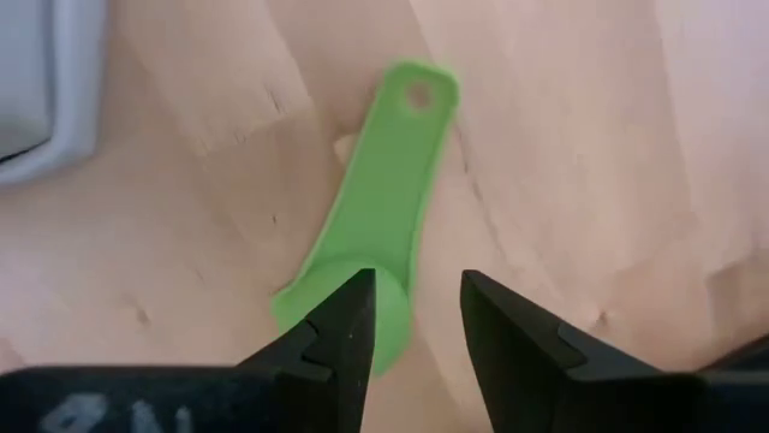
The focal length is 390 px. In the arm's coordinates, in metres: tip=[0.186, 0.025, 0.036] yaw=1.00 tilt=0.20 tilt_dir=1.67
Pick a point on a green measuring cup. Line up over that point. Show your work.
Green measuring cup: pixel (385, 181)
Where the gripper would land: (390, 230)
Error right in the picture ≈ -0.002 m
Error up in the picture ≈ 0.020 m
Picture right, in the arm's axes = (cos(yaw), sin(yaw)) = (cos(1.00), sin(1.00)) = (0.540, 0.841)
Picture up, in the arm's axes = (-sin(yaw), cos(yaw)) = (-0.841, 0.540)
Move = error right × picture right + error up × picture up = -0.002 × (0.540, 0.841) + 0.020 × (-0.841, 0.540) = (-0.018, 0.009) m
Target = tip + move = (0.186, 0.025) + (-0.018, 0.009) = (0.168, 0.034) m
Length of the move = √((-0.018)² + 0.009²) = 0.02012 m
Already lined up (within 0.02 m)? 0.02012 ≥ 0.02, so no
